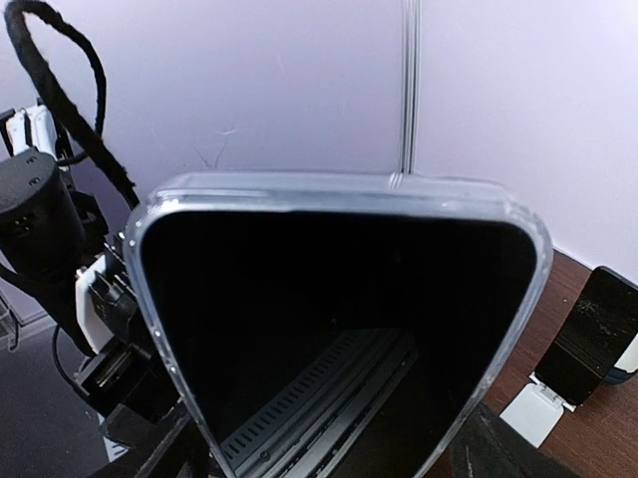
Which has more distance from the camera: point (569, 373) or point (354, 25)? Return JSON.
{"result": "point (354, 25)"}
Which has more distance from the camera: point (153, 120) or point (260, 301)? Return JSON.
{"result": "point (153, 120)"}
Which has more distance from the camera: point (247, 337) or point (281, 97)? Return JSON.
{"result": "point (281, 97)"}
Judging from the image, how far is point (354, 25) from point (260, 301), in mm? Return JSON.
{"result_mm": 744}
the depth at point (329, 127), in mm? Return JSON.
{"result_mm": 724}
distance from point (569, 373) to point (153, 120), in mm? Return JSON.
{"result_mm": 681}
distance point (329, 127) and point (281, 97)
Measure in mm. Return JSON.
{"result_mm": 142}
